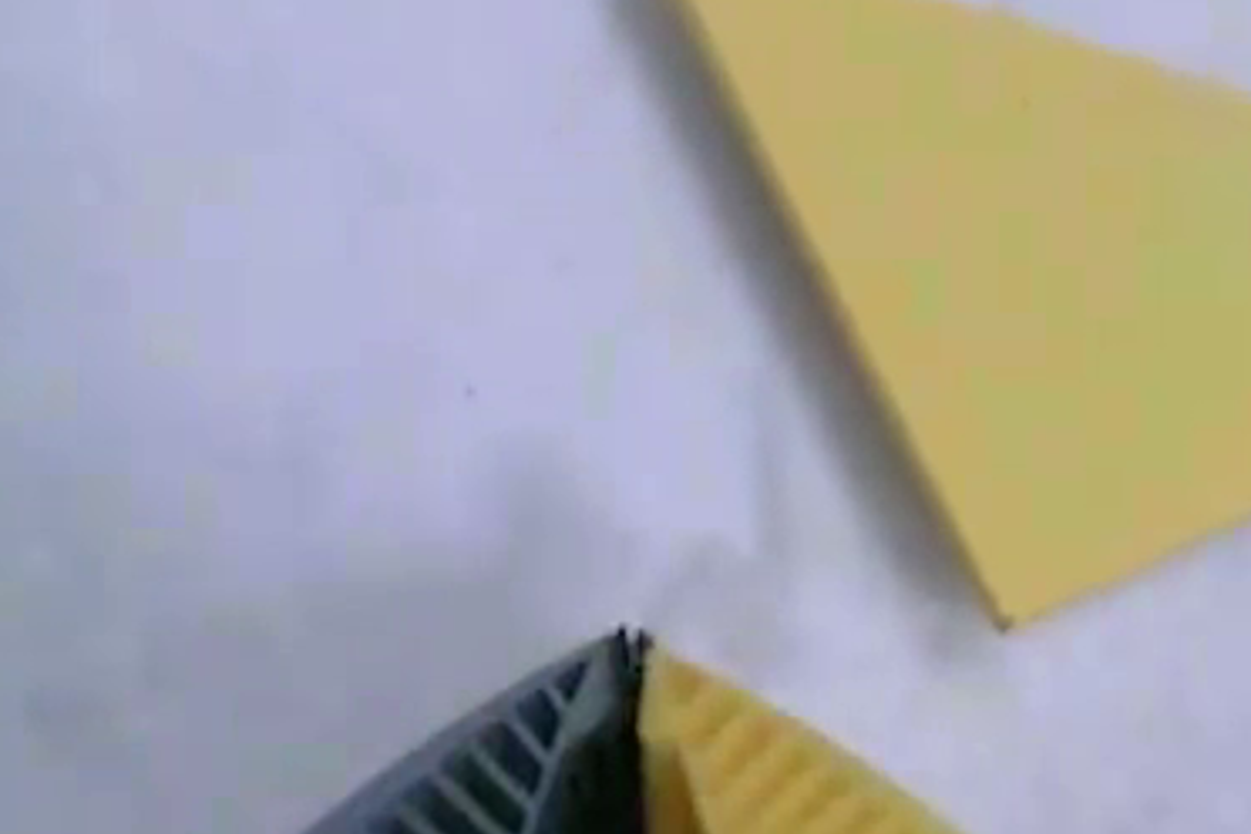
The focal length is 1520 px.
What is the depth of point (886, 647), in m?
0.138
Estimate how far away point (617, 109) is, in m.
0.137
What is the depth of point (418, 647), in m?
0.140
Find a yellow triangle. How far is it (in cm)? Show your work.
Location: (1138, 294)
Endpoints: (1026, 616), (1193, 80)
Size in pixels = sqrt((1193 - 1026)^2 + (616 - 80)^2) = 561 px
Real size: about 4.7 cm
Distance from the camera = focal length * real size / size in pixels = 1520 * 4.7 / 561 = 12.7 cm
